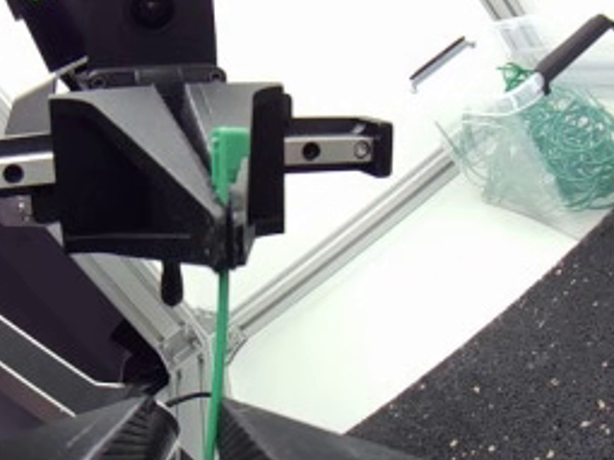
<question>Where along the depth axis is the spot at pixel [564, 458], counting from the camera? Reply in plain English.</question>
<answer>The spot at pixel [564, 458] sits about 315 mm away.</answer>
<question>How far into the scene is the spot at pixel [13, 189], counting from the camera? Reply in plain English.</question>
<answer>157 mm from the camera.</answer>
<question>What distance separates the spot at pixel [282, 162] from the spot at pixel [95, 304]? Reply in plain English.</question>
<answer>They're about 2452 mm apart.</answer>
<question>For the log: distance between the spot at pixel [198, 323] and the spot at pixel [13, 189]? Reply in plain English.</question>
<answer>They're about 663 mm apart.</answer>
